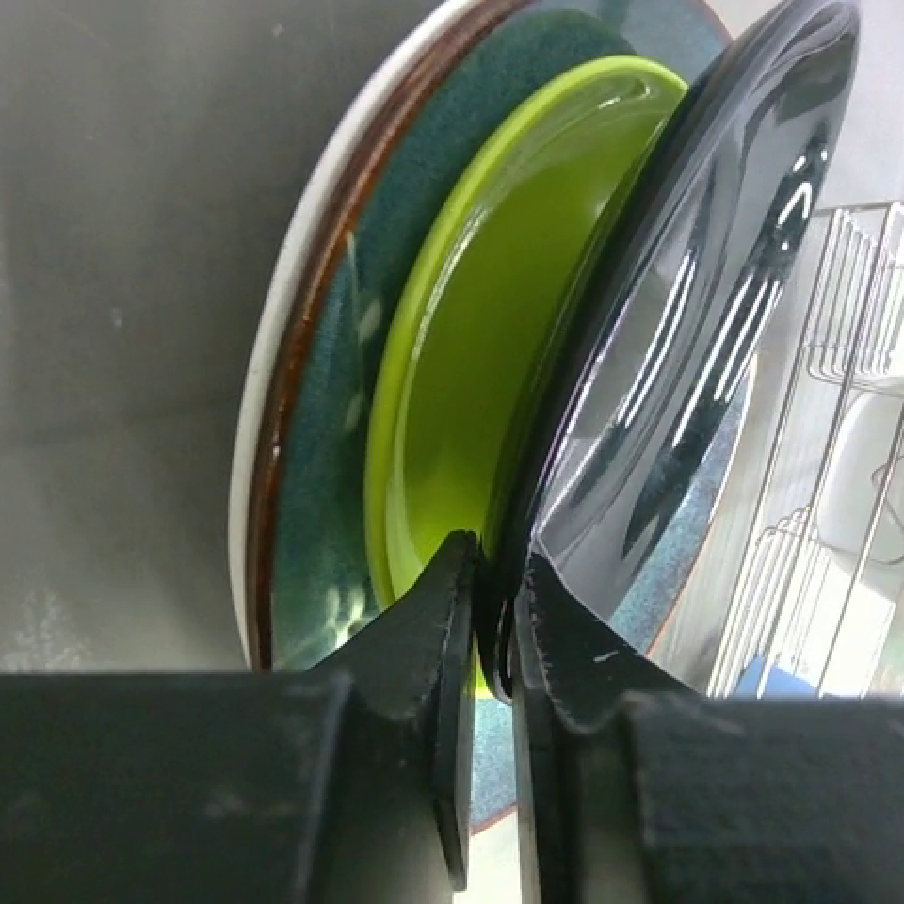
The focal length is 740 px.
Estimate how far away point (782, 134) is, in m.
0.158
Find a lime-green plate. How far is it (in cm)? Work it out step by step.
Location: (481, 306)
Edge pixels: (376, 591), (598, 61)
Size in pixels = sqrt((598 - 376)**2 + (591 - 61)**2) = 575 px
Actual size ~ 11.1 cm
Depth = focal length * actual size / size in pixels = 740 * 11.1 / 575 = 14.3 cm
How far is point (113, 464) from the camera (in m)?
0.126
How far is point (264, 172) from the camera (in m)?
0.133
